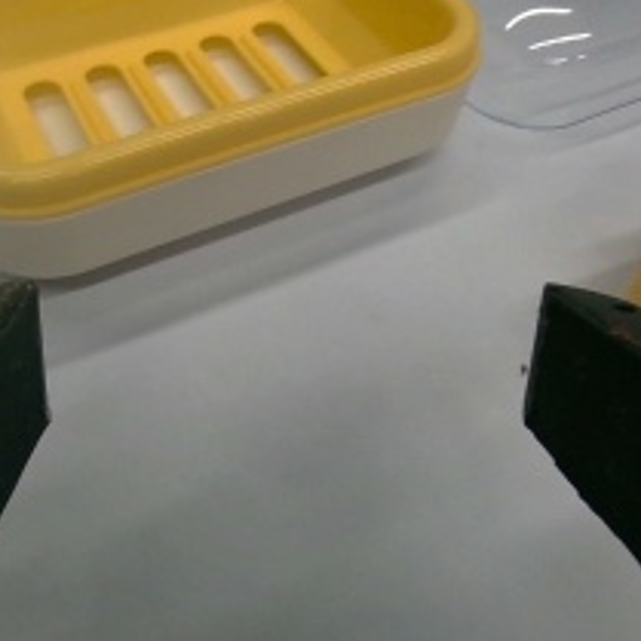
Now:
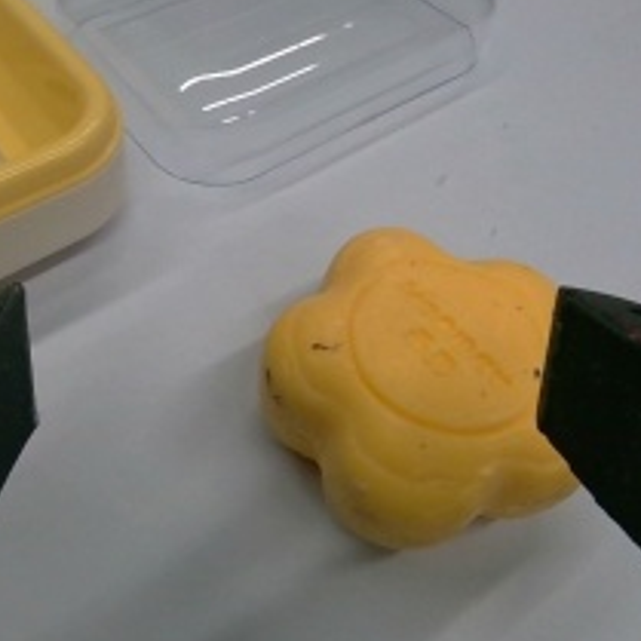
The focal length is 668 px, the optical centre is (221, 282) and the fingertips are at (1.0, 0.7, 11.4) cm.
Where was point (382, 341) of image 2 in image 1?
out of view
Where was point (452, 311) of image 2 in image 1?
out of view
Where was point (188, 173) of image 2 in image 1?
[503, 112]
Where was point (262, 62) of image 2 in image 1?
[581, 13]
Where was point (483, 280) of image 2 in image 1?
out of view
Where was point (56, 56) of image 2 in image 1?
out of view
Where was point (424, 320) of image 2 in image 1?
out of view
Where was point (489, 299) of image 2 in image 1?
out of view
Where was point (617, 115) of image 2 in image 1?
out of view
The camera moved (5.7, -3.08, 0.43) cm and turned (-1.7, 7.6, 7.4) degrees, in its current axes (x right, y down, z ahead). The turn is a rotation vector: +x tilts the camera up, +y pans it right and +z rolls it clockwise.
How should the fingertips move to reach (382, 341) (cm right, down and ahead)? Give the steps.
Same point in image 1: out of view, so can't triangulate
Depth by eye ~ 12.3 cm
Right of the camera = (x - centre x) * depth / focal length = (382 - 221) * 12.3 / 668 = 3.0 cm
Down from the camera = (y - centre y) * depth / focal length = (341 - 282) * 12.3 / 668 = 1.1 cm
From the fingertips = (right, down, depth) - fingertips = (3.0, 1.1, 12.3) - (1.0, 0.7, 11.4) = (2.0, 0.4, 0.9) cm
Is that point where the fingertips would close? maybe
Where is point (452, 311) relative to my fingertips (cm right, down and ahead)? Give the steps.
Same point in image 1: out of view, so can't triangulate
Depth by eye ~ 12.7 cm
Right of the camera = (x - centre x) * depth / focal length = (452 - 221) * 12.7 / 668 = 4.4 cm
Down from the camera = (y - centre y) * depth / focal length = (311 - 282) * 12.7 / 668 = 0.6 cm
From the fingertips = (right, down, depth) - fingertips = (4.4, 0.6, 12.7) - (1.0, 0.7, 11.4) = (3.4, -0.1, 1.3) cm
Is that point where the fingertips would close? maybe
